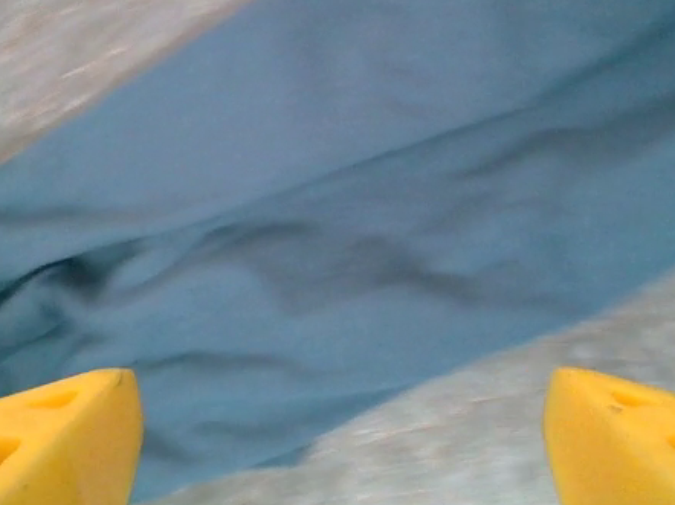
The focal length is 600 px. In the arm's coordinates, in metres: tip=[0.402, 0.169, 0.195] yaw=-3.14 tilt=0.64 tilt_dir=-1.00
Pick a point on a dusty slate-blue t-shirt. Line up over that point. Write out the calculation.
Dusty slate-blue t-shirt: at (538, 89)
Spot straight below the gripper: (494, 281)
Offset right in the picture ≈ 0.019 m
Offset up in the picture ≈ 0.082 m
Picture right, in the arm's axes = (cos(yaw), sin(yaw)) = (cos(-3.14), sin(-3.14)) = (-1.000, -0.002)
Picture up, in the arm's axes = (-sin(yaw), cos(yaw)) = (0.002, -1.000)
Move = offset right × picture right + offset up × picture up = 0.019 × (-1.000, -0.002) + 0.082 × (0.002, -1.000) = (-0.019, -0.082) m
New position = tip + move = (0.402, 0.169) + (-0.019, -0.082) = (0.383, 0.087) m
Length of the move = √((-0.019)² + (-0.082)²) = 0.084 m
Lined up before moving (within 0.02 m)? 0.084 ≥ 0.02, so no
